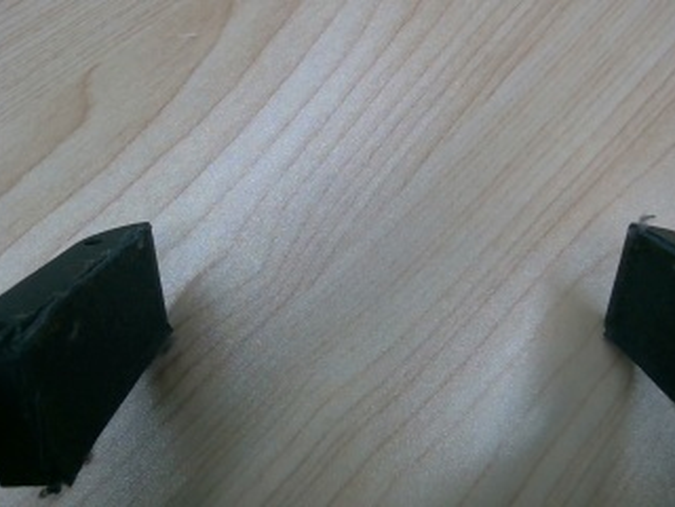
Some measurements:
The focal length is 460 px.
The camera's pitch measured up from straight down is 21°.
